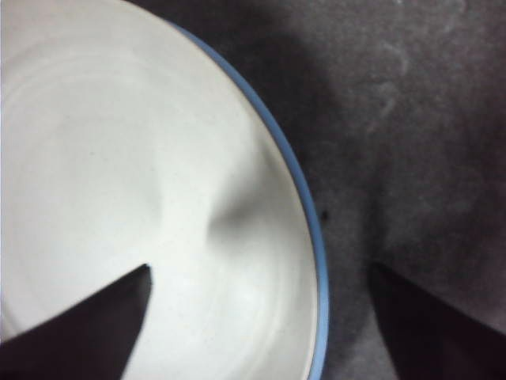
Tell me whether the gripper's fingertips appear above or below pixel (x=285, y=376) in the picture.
above

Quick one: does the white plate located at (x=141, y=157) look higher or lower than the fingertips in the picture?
higher

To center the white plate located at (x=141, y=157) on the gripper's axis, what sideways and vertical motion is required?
left 5.2 cm, up 2.9 cm

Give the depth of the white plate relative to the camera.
~15.5 cm

